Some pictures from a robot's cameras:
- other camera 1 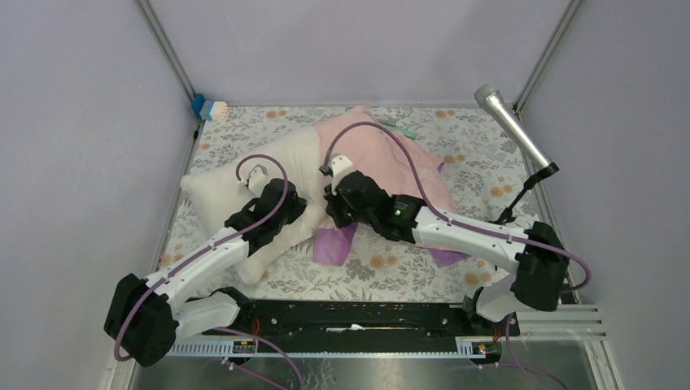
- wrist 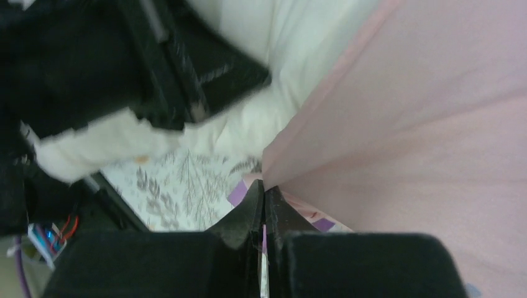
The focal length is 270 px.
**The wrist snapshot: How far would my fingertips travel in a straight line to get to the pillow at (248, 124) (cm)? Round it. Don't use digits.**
Nine centimetres

